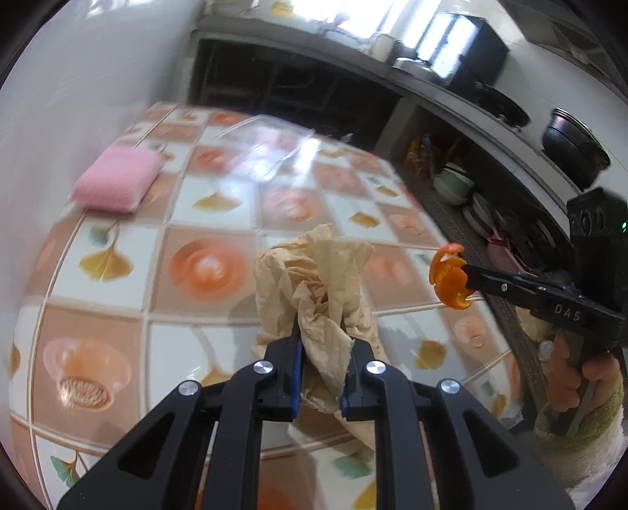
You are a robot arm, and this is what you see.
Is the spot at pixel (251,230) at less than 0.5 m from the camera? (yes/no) yes
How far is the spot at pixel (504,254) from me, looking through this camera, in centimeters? 59.6 cm
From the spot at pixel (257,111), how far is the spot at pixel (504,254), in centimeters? 140.2 cm
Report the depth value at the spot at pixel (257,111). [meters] 1.176 m
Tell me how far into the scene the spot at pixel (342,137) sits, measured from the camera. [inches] 47.0 in
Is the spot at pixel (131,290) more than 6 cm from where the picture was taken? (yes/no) yes
